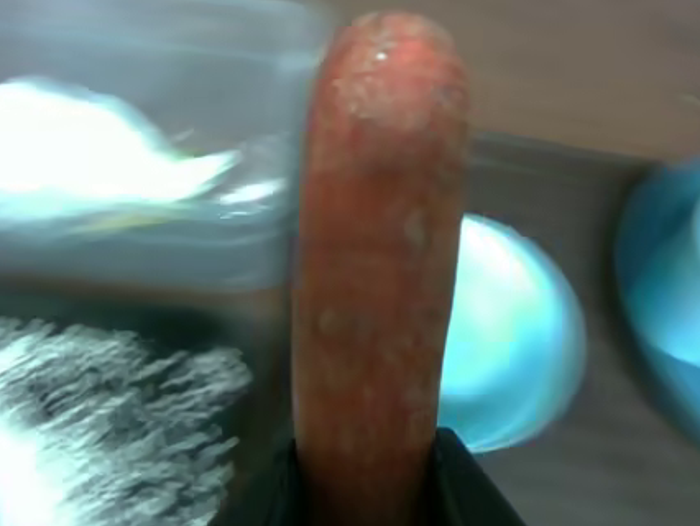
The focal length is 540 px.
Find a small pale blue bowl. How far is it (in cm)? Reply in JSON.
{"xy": [513, 360], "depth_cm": 28.2}
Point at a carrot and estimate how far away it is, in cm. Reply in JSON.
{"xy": [382, 189], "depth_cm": 7.3}
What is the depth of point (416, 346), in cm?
7.8
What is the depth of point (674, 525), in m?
0.262
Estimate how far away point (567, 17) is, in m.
0.429
